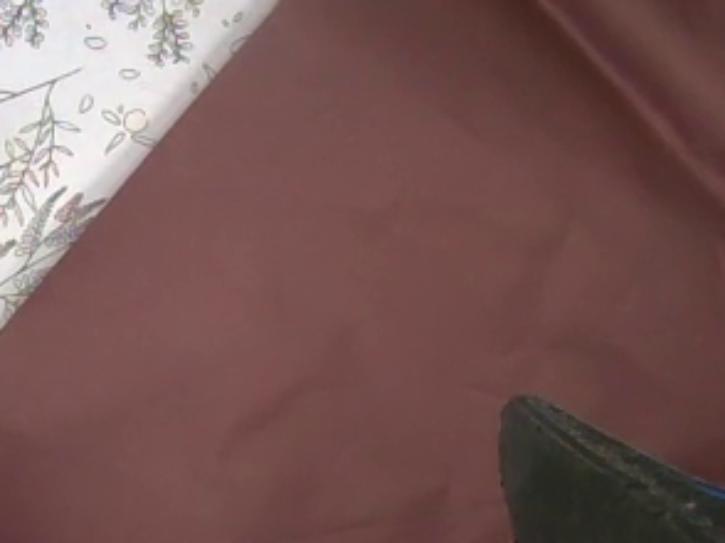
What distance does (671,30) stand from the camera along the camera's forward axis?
38.3 cm

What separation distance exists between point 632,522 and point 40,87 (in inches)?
10.43

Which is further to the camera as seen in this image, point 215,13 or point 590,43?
point 590,43

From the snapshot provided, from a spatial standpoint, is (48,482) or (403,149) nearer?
(48,482)

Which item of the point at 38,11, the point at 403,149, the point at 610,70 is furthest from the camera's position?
the point at 610,70

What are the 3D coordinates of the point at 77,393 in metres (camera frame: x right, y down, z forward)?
(-0.097, 0.042, 0.320)

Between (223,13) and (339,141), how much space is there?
0.197 feet

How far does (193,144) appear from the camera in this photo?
1.084ft

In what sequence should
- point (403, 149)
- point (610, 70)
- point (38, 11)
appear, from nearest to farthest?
point (38, 11)
point (403, 149)
point (610, 70)

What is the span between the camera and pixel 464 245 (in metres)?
0.365

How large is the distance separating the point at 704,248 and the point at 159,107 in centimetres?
21.8

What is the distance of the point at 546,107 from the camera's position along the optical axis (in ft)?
1.216

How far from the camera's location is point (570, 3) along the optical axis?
0.369m

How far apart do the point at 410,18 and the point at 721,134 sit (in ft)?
0.435

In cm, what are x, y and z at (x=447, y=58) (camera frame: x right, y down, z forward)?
(3.0, -7.6, 35.6)

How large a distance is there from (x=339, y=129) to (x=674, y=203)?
0.137 m

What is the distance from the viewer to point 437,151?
14.11 inches

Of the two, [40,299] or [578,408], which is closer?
[40,299]

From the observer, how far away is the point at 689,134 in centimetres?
38.9

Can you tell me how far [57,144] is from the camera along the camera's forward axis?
31.9cm

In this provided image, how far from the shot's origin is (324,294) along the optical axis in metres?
0.348

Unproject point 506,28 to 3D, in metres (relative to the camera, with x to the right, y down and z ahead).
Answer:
(0.051, -0.088, 0.362)

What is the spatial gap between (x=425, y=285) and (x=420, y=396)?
0.041 m
